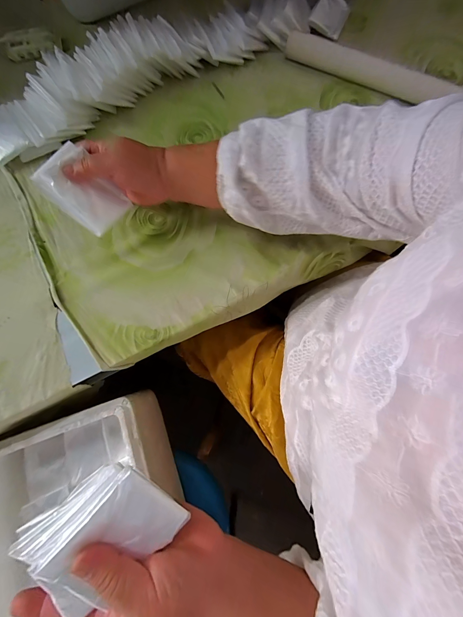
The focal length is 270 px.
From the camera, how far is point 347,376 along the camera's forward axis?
0.776 feet

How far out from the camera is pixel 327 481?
22.0cm

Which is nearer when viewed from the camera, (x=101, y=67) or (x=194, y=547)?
(x=194, y=547)

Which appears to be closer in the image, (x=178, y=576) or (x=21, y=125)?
(x=178, y=576)

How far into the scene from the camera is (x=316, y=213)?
0.29 meters

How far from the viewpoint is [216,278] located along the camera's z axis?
14.83 inches

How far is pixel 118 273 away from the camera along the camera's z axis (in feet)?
1.23

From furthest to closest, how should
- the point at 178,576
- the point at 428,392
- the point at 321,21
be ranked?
the point at 321,21
the point at 178,576
the point at 428,392

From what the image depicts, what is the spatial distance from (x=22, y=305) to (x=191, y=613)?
1.229 feet

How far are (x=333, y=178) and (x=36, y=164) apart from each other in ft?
1.46

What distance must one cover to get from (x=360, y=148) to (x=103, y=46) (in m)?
0.44

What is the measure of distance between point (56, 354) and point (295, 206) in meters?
0.36

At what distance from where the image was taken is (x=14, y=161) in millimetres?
386

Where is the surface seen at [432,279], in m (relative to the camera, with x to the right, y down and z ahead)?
(0.145, -0.023, 0.201)

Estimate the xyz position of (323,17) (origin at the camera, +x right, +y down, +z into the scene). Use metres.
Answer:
(0.171, -0.546, 0.461)

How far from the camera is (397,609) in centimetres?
15.9

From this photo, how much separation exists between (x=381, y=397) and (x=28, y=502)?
1.766 feet

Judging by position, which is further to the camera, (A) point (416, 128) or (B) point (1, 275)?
(B) point (1, 275)

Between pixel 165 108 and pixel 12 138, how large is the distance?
9.53 inches

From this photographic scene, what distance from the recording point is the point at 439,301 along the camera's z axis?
0.626 feet

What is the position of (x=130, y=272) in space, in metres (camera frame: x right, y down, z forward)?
(-0.146, -0.054, 0.375)

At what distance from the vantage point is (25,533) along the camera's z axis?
0.704ft

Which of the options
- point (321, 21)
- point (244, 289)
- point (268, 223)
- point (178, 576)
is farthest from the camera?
point (321, 21)
